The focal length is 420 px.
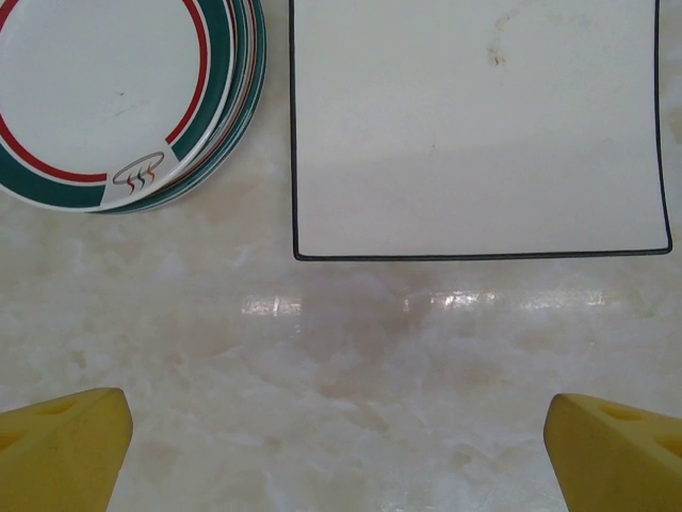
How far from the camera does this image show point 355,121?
0.272 meters

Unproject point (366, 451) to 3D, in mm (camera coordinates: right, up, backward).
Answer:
(21, -124, -270)

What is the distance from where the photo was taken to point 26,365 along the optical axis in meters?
0.291

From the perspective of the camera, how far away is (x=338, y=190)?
0.273 m

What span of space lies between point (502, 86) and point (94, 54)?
25.6 cm

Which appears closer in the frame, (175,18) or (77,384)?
(175,18)

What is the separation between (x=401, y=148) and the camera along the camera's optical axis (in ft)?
0.884

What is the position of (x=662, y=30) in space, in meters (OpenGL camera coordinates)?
(0.202, 0.141, -0.256)

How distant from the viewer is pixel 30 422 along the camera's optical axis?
7.4 centimetres

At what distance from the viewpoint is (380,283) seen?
0.270 m

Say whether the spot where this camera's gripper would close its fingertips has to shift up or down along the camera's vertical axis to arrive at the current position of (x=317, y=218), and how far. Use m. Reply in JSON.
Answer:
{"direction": "up", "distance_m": 0.061}

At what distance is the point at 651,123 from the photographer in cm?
25.6

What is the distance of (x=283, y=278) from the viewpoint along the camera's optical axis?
276 millimetres

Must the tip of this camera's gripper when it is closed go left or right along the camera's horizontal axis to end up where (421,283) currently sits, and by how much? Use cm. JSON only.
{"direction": "right", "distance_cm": 5.5}

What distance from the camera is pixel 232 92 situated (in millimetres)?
245

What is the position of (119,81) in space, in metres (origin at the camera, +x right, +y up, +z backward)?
(-0.132, 0.110, -0.257)

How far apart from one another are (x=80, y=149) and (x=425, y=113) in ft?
0.713

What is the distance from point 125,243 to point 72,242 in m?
0.039

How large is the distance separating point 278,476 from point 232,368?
7.7 cm

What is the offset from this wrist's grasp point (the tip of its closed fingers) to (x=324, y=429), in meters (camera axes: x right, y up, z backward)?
(-0.007, -0.076, -0.179)

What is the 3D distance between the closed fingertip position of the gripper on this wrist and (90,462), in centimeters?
5.0

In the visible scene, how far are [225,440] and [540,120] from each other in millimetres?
291

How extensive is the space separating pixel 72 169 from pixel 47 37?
8.5cm

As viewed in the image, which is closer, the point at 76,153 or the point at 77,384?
the point at 76,153
